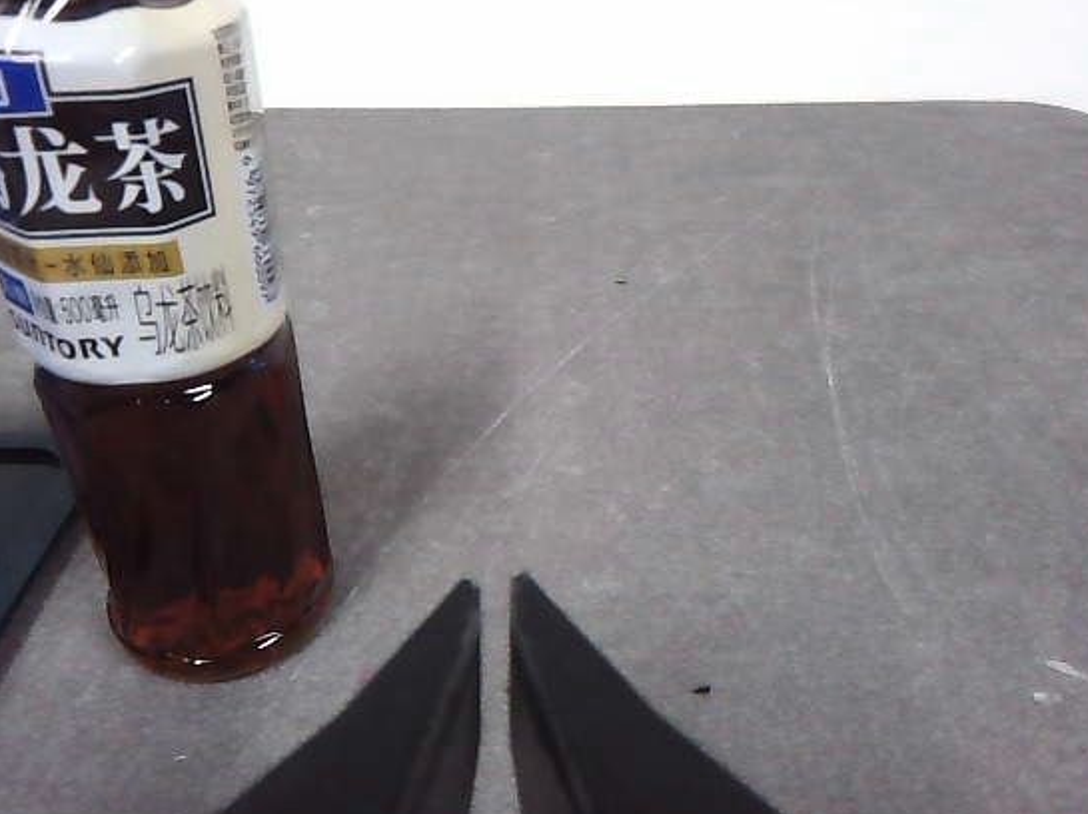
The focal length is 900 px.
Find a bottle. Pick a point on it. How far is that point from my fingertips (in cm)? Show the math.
Where the fingertips would meet: at (498, 608), depth: about 12.3 cm
Bottle: at (90, 60), depth: about 15.9 cm
Forward = object depth - fingertip depth = 15.9 - 12.3 = 3.6 cm
Right of the fingertips: about -7.1 cm
Down from the fingertips: about -8.8 cm
Straight-line distance = sqrt(forward^2 + right^2 + down^2) = sqrt(3.6^2 + (-7.1)^2 + (-8.8)^2) = 11.9 cm
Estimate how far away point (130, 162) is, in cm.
16.9
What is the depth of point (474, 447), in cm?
33.6
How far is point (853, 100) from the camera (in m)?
0.679
